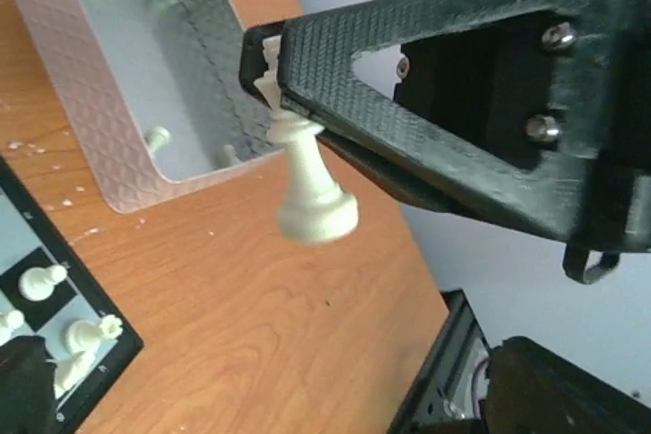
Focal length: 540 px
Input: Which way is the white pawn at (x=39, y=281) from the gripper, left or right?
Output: left
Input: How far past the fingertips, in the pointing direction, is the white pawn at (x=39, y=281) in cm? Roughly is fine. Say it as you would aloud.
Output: fourteen centimetres
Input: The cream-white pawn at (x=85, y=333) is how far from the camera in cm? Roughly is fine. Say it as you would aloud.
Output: twenty-six centimetres
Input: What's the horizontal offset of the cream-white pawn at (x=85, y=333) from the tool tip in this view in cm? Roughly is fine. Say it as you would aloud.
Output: nine centimetres left
